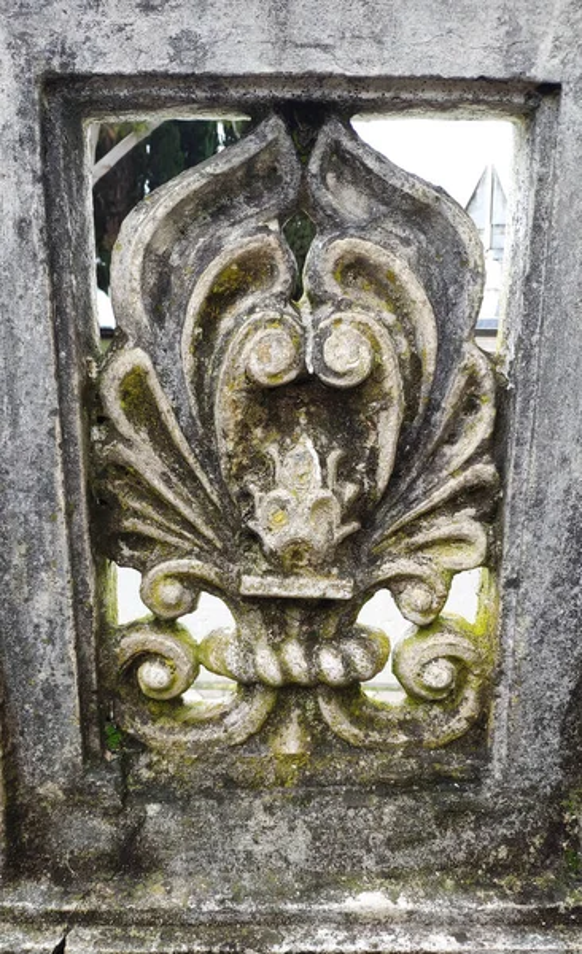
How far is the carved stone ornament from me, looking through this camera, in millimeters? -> The depth is 1151 millimetres.
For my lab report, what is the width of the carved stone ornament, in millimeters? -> 366 millimetres wide.
